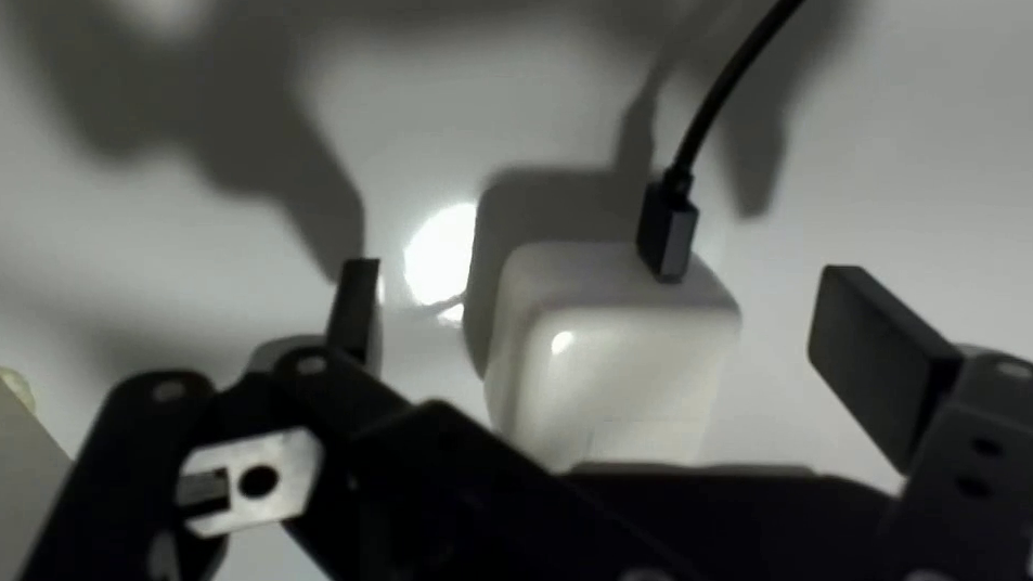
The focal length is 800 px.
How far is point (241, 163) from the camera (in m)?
0.155
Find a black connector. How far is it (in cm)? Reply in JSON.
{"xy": [666, 232], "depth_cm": 15.1}
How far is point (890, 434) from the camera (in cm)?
13.3
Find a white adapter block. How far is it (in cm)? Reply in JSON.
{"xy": [612, 343], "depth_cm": 14.6}
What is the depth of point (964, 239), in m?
0.187
